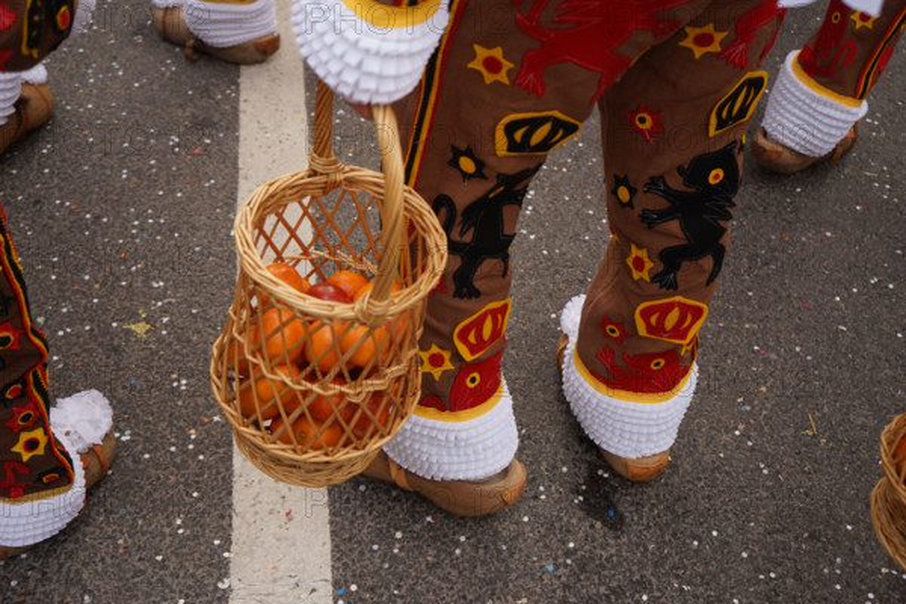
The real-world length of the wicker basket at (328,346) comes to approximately 0.4 m.
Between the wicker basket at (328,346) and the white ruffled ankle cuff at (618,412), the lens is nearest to the wicker basket.
